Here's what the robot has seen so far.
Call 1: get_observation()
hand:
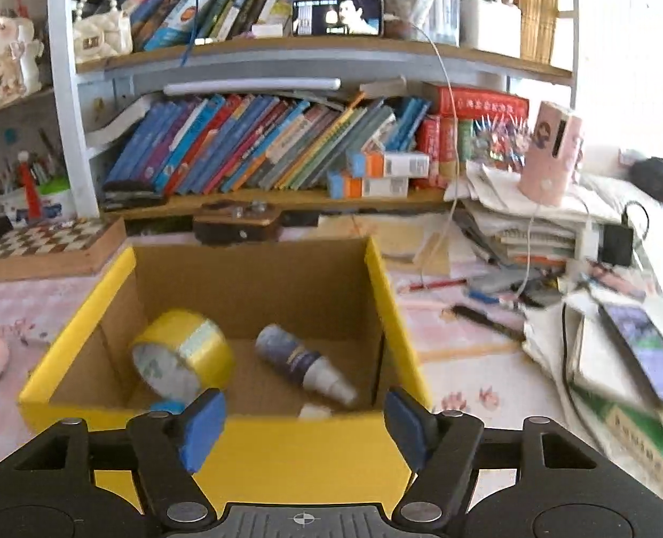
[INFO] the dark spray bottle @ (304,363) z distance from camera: 34 centimetres
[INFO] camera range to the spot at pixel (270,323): 40 centimetres
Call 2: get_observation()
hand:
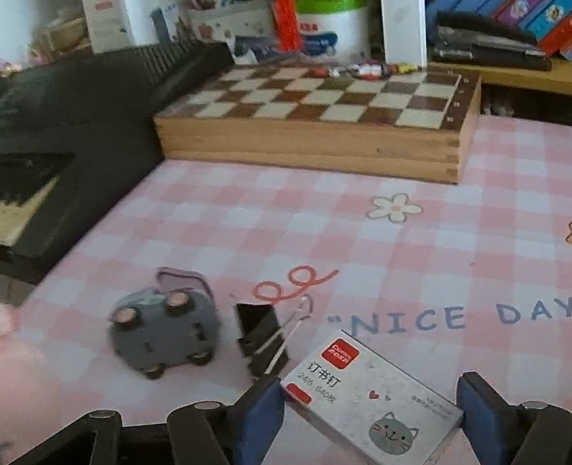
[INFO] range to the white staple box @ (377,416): 12 centimetres
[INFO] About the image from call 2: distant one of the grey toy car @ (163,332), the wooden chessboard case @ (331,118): The wooden chessboard case
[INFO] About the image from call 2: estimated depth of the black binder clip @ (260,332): 23 centimetres
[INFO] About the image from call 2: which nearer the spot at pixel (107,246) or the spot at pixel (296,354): The spot at pixel (296,354)
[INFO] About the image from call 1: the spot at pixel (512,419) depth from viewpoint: 32 centimetres
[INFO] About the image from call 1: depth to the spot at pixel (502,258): 57 centimetres
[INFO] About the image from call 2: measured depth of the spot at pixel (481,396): 11 centimetres
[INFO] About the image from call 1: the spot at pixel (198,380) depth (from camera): 29 centimetres
